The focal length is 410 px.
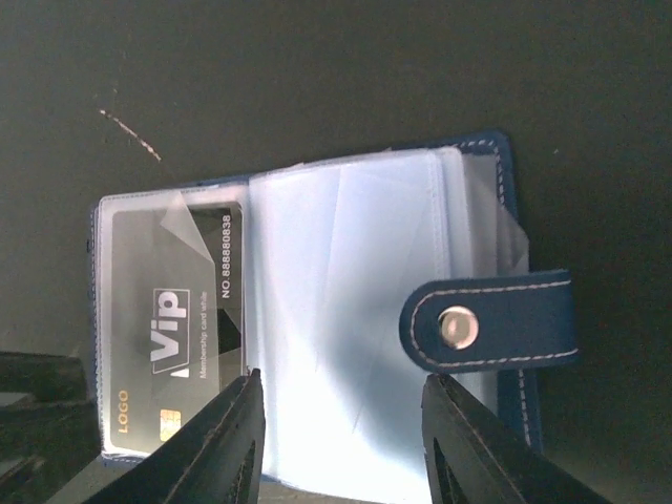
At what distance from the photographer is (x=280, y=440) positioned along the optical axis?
4.92 inches

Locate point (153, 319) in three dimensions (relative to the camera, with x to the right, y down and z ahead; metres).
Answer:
(-0.062, 0.023, 0.142)

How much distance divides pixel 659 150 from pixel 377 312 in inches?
3.30

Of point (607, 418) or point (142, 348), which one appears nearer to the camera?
point (607, 418)

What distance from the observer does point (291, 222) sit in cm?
12.3

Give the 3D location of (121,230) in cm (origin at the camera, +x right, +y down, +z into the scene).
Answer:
(-7.7, -0.8, 14.9)

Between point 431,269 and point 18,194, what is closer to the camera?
point 431,269

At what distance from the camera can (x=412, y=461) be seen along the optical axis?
11.0 cm

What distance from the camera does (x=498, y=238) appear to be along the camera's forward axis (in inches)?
4.43

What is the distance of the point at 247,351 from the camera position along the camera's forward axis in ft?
0.425

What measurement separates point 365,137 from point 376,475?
101 millimetres

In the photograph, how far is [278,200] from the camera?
126 mm

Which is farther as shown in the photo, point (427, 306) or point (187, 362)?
point (187, 362)

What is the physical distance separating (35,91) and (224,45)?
10.3cm

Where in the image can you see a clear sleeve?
(347, 273)

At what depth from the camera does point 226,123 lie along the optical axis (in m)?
0.150

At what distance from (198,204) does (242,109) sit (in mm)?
38

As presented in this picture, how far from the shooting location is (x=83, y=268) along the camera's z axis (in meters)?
0.171
